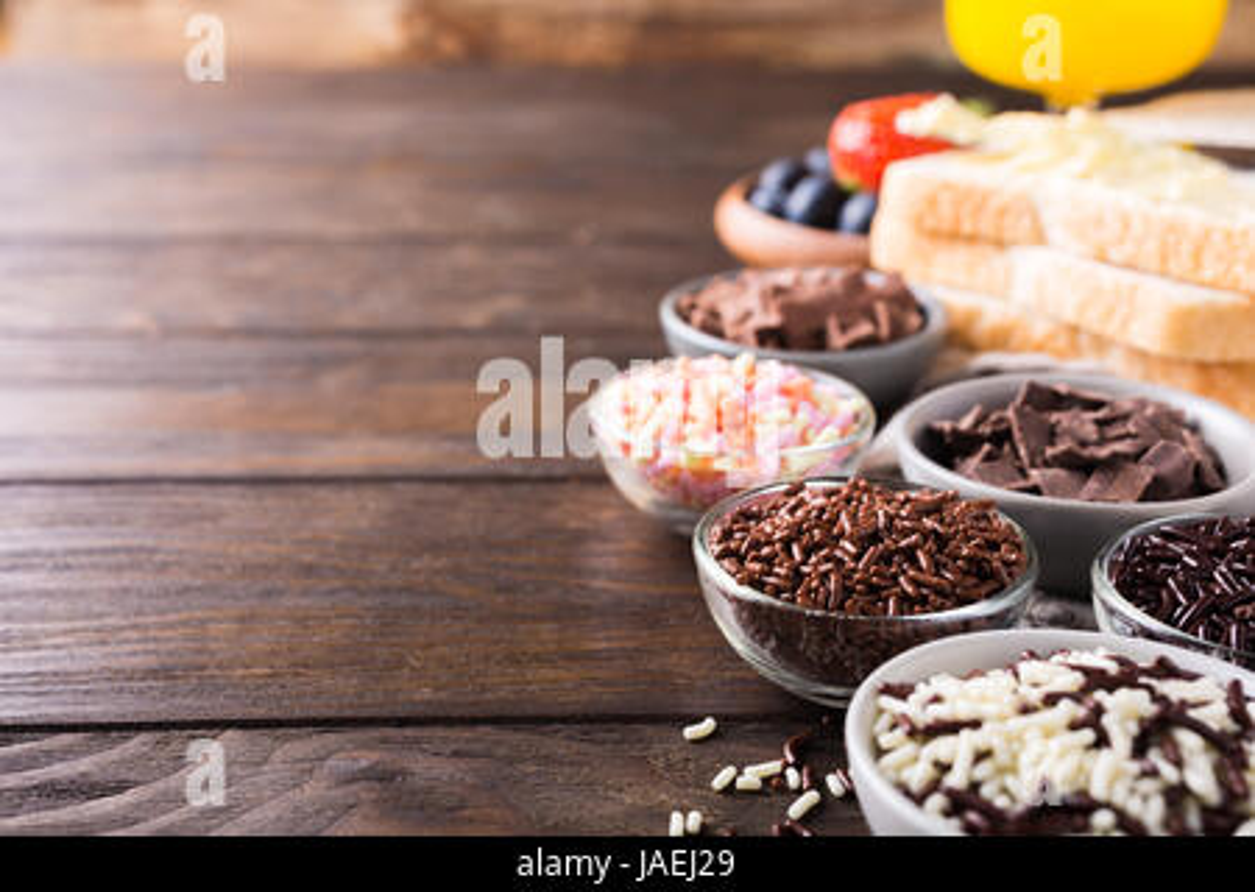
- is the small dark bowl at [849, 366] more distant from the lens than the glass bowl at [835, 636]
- Yes.
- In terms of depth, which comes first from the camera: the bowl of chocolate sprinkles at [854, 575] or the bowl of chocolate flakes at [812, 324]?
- The bowl of chocolate sprinkles.
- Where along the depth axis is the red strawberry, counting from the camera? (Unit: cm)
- 84.2 centimeters.
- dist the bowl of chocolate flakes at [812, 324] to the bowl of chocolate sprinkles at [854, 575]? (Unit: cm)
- 17.9 centimeters.
